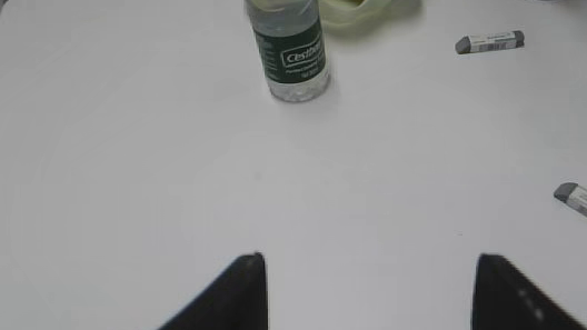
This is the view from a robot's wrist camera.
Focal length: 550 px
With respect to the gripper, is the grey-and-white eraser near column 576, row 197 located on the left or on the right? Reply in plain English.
Relative to the gripper, the grey-and-white eraser near column 576, row 197 is on the right.
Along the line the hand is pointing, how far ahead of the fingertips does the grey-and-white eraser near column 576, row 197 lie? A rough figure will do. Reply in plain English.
In the gripper's forward direction, the gap from the tips to the grey-and-white eraser near column 576, row 197 measures 11 inches.
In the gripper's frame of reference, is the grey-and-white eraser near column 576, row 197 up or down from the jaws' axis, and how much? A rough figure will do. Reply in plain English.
The TCP, moving up or down in the gripper frame to center on the grey-and-white eraser near column 576, row 197, needs to go 4 inches down.
